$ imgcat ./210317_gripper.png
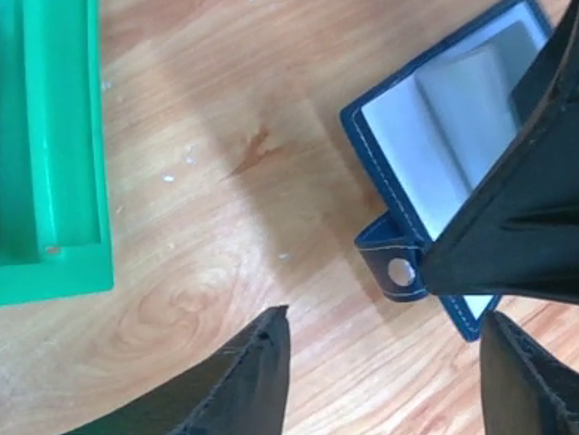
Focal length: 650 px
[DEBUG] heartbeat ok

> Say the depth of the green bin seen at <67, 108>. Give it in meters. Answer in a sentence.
Looking through the camera, the green bin seen at <67, 108> is about 0.212 m away.
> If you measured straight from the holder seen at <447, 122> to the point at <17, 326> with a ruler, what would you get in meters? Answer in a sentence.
The segment joining the holder seen at <447, 122> and the point at <17, 326> has a length of 0.178 m.
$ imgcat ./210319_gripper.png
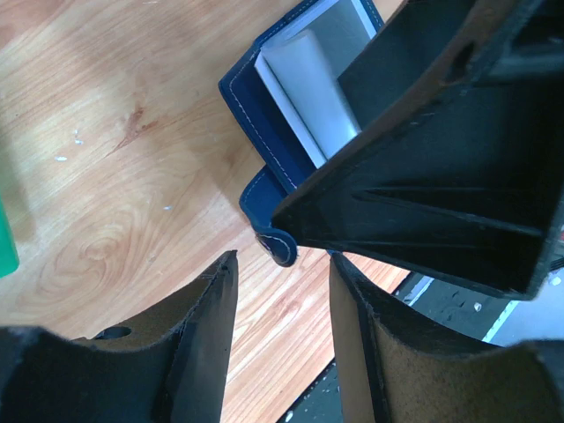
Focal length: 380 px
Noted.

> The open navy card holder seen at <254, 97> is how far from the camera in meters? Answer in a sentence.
In camera coordinates, the open navy card holder seen at <254, 97> has a depth of 0.161 m.
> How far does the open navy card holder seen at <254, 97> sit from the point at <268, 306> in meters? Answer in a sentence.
In the real scene, the point at <268, 306> and the open navy card holder seen at <254, 97> are separated by 0.135 m, point to point.
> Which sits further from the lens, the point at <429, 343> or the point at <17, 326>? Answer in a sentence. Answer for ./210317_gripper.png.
Between the point at <17, 326> and the point at <429, 343>, the greater distance from the camera belongs to the point at <429, 343>.
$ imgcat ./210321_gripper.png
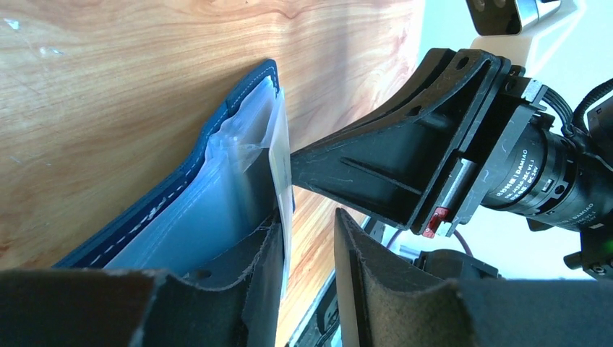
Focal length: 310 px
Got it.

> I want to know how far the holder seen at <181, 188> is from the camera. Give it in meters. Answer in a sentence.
The range from the camera to the holder seen at <181, 188> is 0.117 m.
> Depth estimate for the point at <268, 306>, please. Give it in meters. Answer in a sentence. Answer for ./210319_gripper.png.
The image puts the point at <268, 306> at a depth of 0.242 m.
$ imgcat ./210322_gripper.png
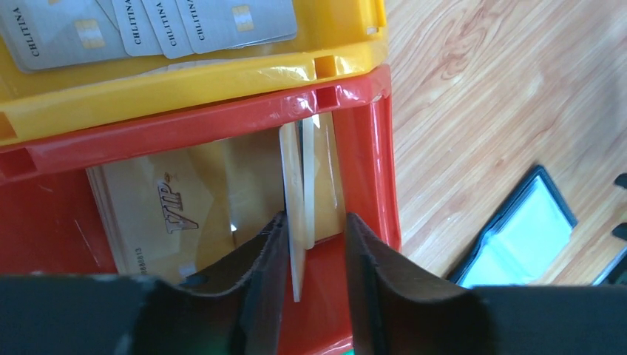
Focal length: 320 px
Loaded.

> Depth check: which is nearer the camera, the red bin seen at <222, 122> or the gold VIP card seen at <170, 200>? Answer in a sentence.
For the red bin seen at <222, 122> versus the gold VIP card seen at <170, 200>, closer to the camera is the red bin.
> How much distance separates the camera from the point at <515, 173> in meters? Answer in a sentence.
The distance from the camera to the point at <515, 173> is 0.276 m.
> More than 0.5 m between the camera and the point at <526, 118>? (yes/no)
No
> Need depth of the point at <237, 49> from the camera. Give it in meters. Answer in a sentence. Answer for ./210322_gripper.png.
The camera sees the point at <237, 49> at a depth of 0.157 m.
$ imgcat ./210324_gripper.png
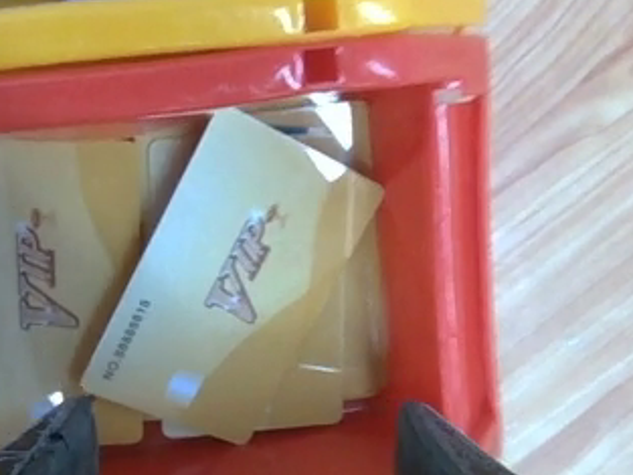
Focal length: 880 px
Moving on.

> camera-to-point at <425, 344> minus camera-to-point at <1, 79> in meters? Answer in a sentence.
The distance from the camera to the point at <425, 344> exceeds that to the point at <1, 79> by 0.080 m.
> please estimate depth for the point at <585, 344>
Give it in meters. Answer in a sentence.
Along the camera's viewing axis, the point at <585, 344> is 0.291 m out.
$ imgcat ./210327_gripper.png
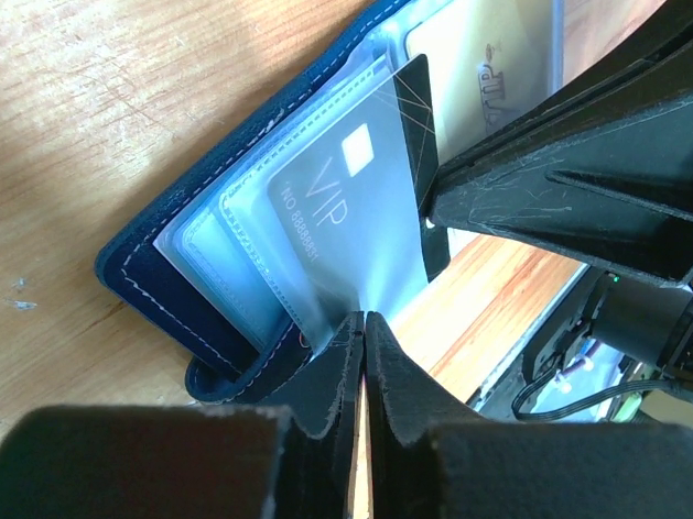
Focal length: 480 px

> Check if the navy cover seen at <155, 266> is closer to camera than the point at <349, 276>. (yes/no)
Yes
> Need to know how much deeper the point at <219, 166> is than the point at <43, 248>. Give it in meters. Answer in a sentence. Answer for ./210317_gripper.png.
Taking the point at <43, 248> as the reference, the point at <219, 166> is farther away by 0.063 m.
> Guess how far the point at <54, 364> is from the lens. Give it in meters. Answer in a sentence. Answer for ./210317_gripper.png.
The camera is separated from the point at <54, 364> by 0.241 m.
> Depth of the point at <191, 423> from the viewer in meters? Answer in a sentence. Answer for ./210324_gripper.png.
The distance between the camera and the point at <191, 423> comes out to 0.246 m.
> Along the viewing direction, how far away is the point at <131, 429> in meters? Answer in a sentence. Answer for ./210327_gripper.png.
The z-distance from the camera to the point at <131, 429> is 0.033 m.
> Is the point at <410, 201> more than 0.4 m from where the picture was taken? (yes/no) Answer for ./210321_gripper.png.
No
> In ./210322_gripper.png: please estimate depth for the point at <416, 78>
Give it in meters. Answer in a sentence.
The camera is separated from the point at <416, 78> by 0.211 m.
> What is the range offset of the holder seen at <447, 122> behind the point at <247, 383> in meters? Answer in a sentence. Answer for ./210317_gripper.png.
The camera's distance to the holder seen at <447, 122> is greater than its distance to the point at <247, 383> by 0.159 m.
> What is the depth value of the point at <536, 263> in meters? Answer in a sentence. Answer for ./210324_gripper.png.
Seen from the camera, the point at <536, 263> lies at a depth of 0.282 m.
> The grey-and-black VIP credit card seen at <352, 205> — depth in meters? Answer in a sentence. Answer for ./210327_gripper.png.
Along the camera's viewing axis, the grey-and-black VIP credit card seen at <352, 205> is 0.125 m out.
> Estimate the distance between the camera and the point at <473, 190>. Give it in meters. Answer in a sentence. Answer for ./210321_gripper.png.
The camera sees the point at <473, 190> at a depth of 0.163 m.
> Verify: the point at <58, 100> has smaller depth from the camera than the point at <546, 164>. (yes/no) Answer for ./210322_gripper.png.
Yes
